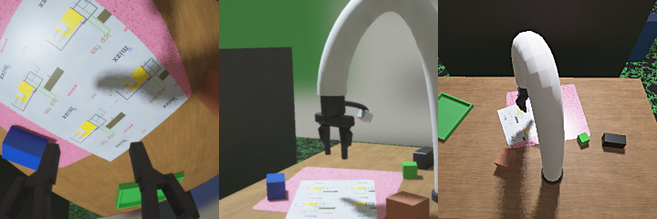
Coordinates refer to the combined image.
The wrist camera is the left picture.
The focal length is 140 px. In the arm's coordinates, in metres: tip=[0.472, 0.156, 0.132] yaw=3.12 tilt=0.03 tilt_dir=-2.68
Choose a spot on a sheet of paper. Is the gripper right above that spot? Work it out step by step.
Sheet of paper: at (81, 75)
Spot straight below the gripper: (91, 89)
Offset right in the picture: about -0.013 m
Offset up in the picture: about 0.022 m
Picture right, in the arm's axes = (cos(yaw), sin(yaw)) = (cos(3.12), sin(3.12)) = (-1.000, 0.022)
Picture up, in the arm's axes = (-sin(yaw), cos(yaw)) = (-0.022, -1.000)
Move = offset right * picture right + offset up * picture up = -0.013 * (-1.000, 0.022) + 0.022 * (-0.022, -1.000) = (0.013, -0.022) m
Target = tip + move = (0.472, 0.156) + (0.013, -0.022) = (0.485, 0.134) m
Distance to move = sqrt(0.013^2 + (-0.022)^2) = 0.026 m
Lined up (within 0.02 m)? 0.026 >= 0.02, so no
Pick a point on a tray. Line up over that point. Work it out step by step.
Tray: at (135, 194)
Spot straight below the gripper: (91, 89)
Offset right in the picture: about 0.143 m
Offset up in the picture: about -0.403 m
Picture right, in the arm's axes = (cos(yaw), sin(yaw)) = (cos(3.12), sin(3.12)) = (-1.000, 0.022)
Picture up, in the arm's axes = (-sin(yaw), cos(yaw)) = (-0.022, -1.000)
Move = offset right * picture right + offset up * picture up = 0.143 * (-1.000, 0.022) + (-0.403) * (-0.022, -1.000) = (-0.134, 0.406) m
Target = tip + move = (0.472, 0.156) + (-0.134, 0.406) = (0.338, 0.562) m
Distance to move = sqrt((-0.134)^2 + 0.406^2) = 0.428 m
Lined up before moving (within 0.02 m)? 0.428 >= 0.02, so no
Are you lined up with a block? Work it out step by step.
Block: at (23, 147)
Spot straight below the gripper: (91, 89)
Offset right in the picture: about -0.119 m
Offset up in the picture: about -0.083 m
Picture right, in the arm's axes = (cos(yaw), sin(yaw)) = (cos(3.12), sin(3.12)) = (-1.000, 0.022)
Picture up, in the arm's axes = (-sin(yaw), cos(yaw)) = (-0.022, -1.000)
Move = offset right * picture right + offset up * picture up = -0.119 * (-1.000, 0.022) + (-0.083) * (-0.022, -1.000) = (0.121, 0.080) m
Target = tip + move = (0.472, 0.156) + (0.121, 0.080) = (0.593, 0.236) m
Distance to move = sqrt(0.121^2 + 0.080^2) = 0.145 m
Lined up (within 0.02 m)? 0.145 >= 0.02, so no
